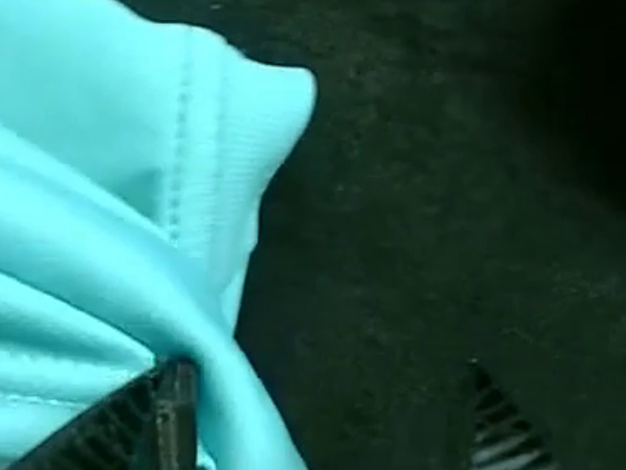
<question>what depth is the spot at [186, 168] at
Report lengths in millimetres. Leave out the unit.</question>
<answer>138</answer>
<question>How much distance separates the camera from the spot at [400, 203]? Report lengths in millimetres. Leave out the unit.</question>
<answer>174</answer>
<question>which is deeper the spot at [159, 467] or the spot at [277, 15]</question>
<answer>spot at [277, 15]</answer>
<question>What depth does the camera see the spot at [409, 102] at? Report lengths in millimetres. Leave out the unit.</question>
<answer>174</answer>
